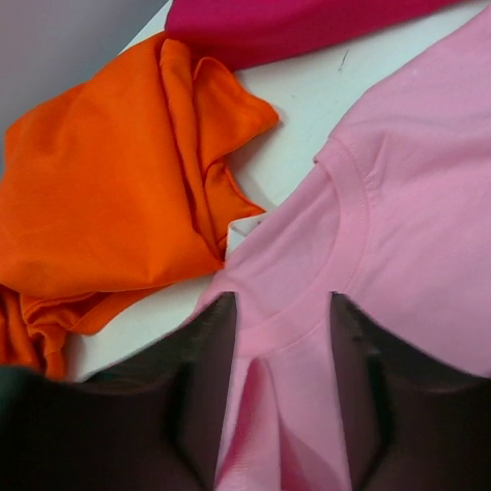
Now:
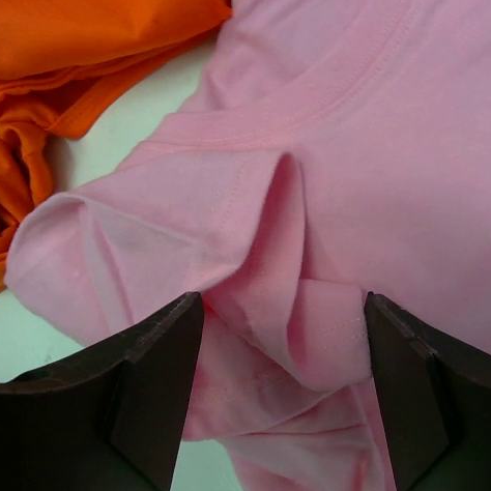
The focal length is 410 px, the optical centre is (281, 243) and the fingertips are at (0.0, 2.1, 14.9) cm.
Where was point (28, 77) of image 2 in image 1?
[61, 297]
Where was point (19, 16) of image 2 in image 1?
[65, 261]
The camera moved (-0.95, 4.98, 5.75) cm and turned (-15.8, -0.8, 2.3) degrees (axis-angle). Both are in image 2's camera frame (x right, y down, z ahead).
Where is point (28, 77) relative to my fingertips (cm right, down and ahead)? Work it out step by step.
Same point in image 1: (61, 297)
Lens distortion: small
Without the rotation = (61, 297) rotated by (15.8, 0.8, -2.3) degrees = (69, 192)
Disparity in y = 192 - 77 = 115 px
Pixels from centre = 192 - 243 = -51 px
Depth = (focal length * move down - pixels from centre * move ahead) / disparity = (410 * 4.98 - (-51) * 5.75) / 115 = (2041.8 - (-293.25)) / 115 = 2335.05 / 115 = 20.3 cm
Right of the camera: about -12.7 cm
Down from the camera: about -8.4 cm
From the fingertips = (right, down, depth) - fingertips = (-12.7, -8.4, 20.3) - (0.0, 2.1, 14.9) = (-12.7, -10.5, 5.4) cm
Between the fingers? no
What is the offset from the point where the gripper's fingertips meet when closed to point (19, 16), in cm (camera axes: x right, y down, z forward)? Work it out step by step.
Same point in image 1: (65, 261)
Lens distortion: small
Without the rotation = (65, 261) rotated by (15.8, 0.8, -2.3) degrees = (66, 155)
Disparity in y = 155 - 16 = 139 px
Pixels from centre = 155 - 243 = -88 px
Depth = (focal length * move down - pixels from centre * move ahead) / disparity = (410 * 4.98 - (-88) * 5.75) / 139 = (2041.8 - (-506)) / 139 = 2547.8 / 139 = 18.3 cm
Right of the camera: about -11.9 cm
Down from the camera: about -10.3 cm
From the fingertips = (right, down, depth) - fingertips = (-11.9, -10.3, 18.3) - (0.0, 2.1, 14.9) = (-11.9, -12.4, 3.4) cm
Between the fingers? no
